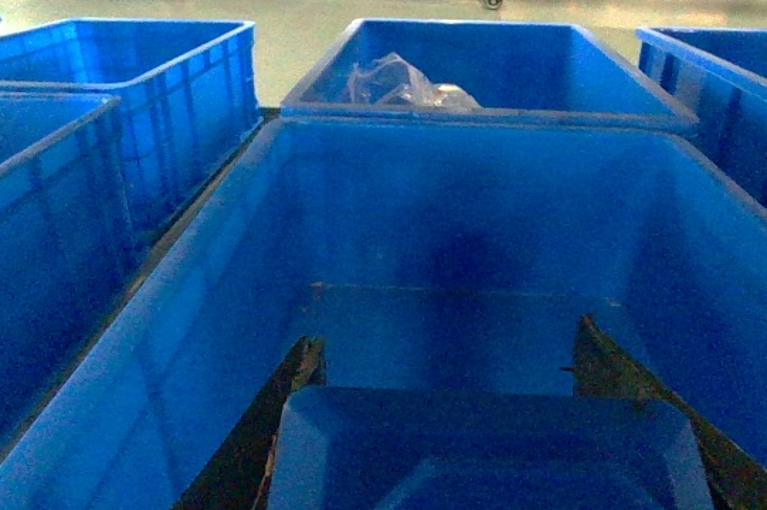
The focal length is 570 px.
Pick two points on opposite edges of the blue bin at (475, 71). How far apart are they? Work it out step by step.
Real size ~ 34.4 cm
Opposite edges: (317, 64), (650, 80)
Apparent size = sqrt((650 - 317)**2 + (80 - 64)**2) = 333 px
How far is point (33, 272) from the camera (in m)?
0.40
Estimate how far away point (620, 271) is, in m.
0.48
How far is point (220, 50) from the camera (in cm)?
76.3
